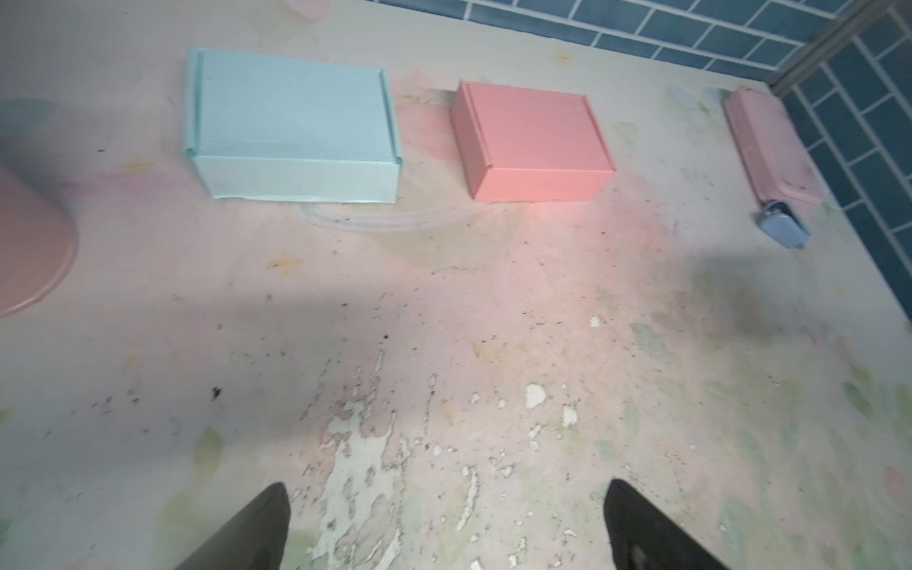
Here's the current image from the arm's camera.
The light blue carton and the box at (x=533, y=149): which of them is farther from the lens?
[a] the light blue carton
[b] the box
[b] the box
